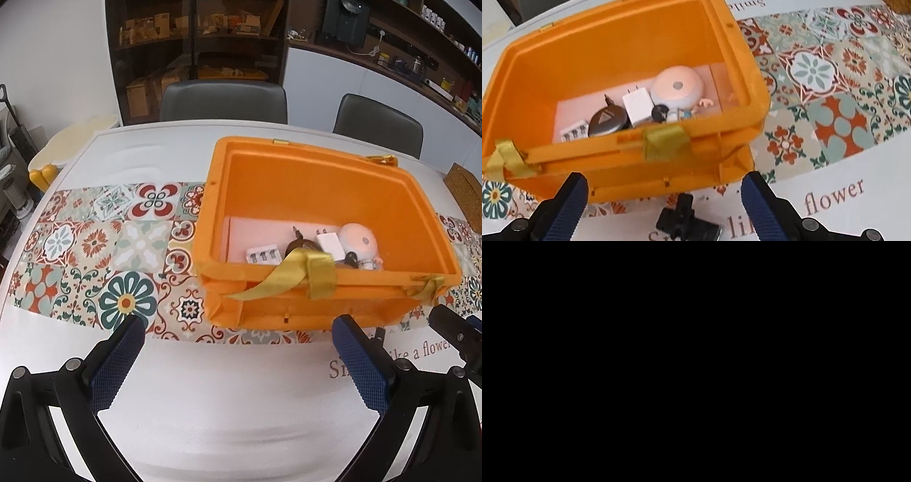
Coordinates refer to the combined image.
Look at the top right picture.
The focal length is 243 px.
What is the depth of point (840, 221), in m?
0.207
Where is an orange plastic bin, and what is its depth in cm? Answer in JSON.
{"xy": [617, 37], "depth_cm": 29.3}
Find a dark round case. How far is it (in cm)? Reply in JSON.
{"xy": [607, 120], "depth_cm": 30.3}
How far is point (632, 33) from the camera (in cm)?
29.0
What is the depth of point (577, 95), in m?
0.376
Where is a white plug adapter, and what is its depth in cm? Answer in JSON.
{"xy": [638, 104], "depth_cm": 31.5}
